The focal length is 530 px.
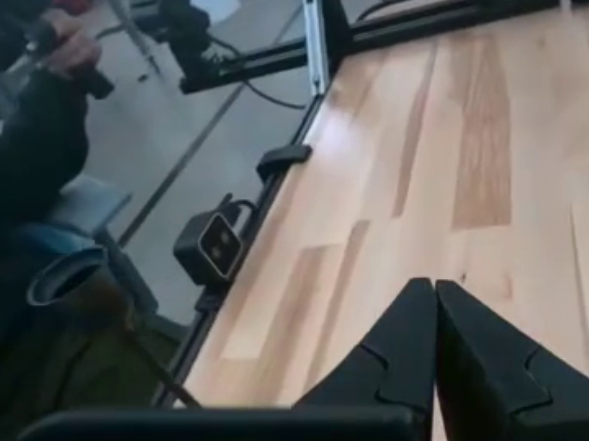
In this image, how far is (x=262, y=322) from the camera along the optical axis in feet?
1.34

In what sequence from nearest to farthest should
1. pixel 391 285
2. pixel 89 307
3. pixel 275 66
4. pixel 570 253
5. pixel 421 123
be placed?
1. pixel 89 307
2. pixel 570 253
3. pixel 391 285
4. pixel 421 123
5. pixel 275 66

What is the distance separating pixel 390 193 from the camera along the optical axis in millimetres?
465

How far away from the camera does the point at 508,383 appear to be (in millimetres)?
61

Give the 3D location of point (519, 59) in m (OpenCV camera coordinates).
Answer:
(0.249, -0.179, 0.559)

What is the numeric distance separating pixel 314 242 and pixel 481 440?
390 mm

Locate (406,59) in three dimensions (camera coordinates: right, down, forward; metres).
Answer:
(0.145, -0.208, 0.674)

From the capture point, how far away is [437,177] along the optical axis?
0.46 metres

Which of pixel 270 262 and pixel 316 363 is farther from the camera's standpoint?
pixel 270 262

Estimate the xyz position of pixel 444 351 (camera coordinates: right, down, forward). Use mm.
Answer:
(24, 21, 84)

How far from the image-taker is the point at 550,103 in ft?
1.55

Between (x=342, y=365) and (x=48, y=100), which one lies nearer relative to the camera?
(x=342, y=365)

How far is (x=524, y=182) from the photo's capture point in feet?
1.33

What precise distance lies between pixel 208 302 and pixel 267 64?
1.545ft

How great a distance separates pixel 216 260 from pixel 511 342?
38.6 cm

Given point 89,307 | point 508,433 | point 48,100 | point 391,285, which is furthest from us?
point 48,100

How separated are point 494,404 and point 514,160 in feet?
1.35

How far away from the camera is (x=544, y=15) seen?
2.022ft

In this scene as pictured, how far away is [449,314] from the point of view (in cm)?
8.3

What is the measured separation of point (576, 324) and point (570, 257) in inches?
2.17

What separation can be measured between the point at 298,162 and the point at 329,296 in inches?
8.27

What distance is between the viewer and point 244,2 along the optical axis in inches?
156.23
